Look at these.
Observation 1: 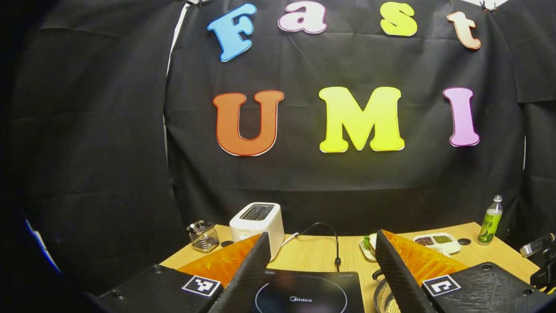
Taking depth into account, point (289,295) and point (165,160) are 781mm apart.
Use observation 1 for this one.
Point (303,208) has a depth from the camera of 821mm.
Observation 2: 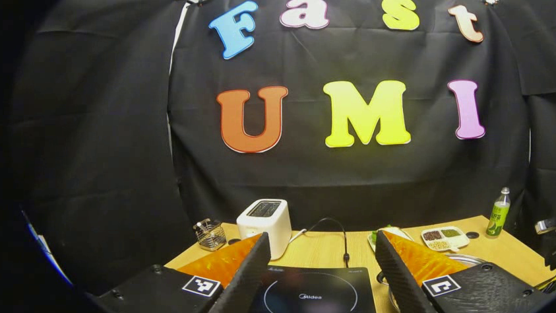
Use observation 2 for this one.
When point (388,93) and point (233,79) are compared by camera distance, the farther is point (233,79).
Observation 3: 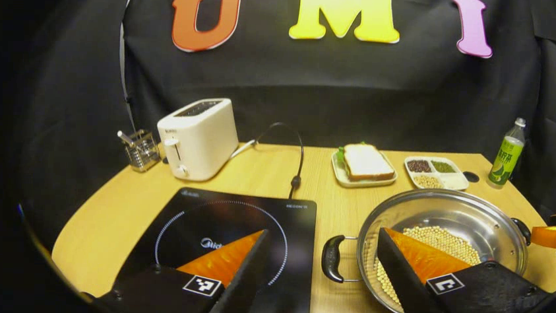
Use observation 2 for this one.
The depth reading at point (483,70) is 522mm.
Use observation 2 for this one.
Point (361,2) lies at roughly 664mm from the camera.
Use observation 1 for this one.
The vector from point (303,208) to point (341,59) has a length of 704mm.
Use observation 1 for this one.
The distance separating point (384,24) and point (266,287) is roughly 1165mm.
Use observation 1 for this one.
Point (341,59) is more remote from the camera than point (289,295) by 357mm.
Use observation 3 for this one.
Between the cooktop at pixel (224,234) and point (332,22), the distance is 639mm.
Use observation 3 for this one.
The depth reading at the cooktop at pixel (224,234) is 282mm.
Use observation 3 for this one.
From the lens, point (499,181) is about 287mm away.
